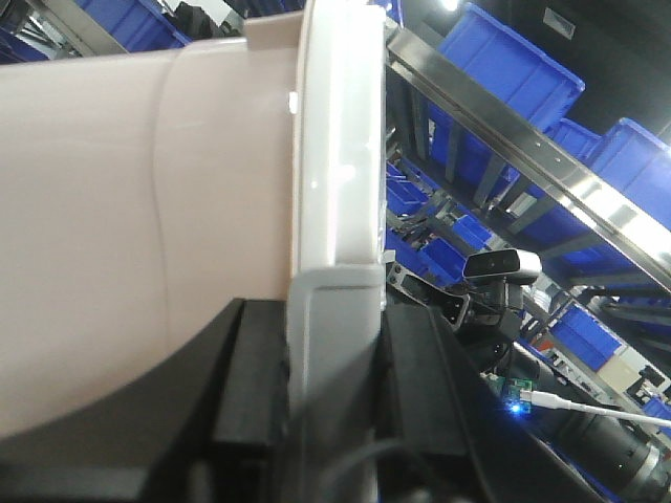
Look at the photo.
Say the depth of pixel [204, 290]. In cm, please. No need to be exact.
13 cm
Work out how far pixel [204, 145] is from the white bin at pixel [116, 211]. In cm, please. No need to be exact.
3 cm
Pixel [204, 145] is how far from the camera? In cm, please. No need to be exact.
13 cm
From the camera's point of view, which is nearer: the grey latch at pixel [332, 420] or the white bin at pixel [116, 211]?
The grey latch
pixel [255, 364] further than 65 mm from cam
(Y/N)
Y
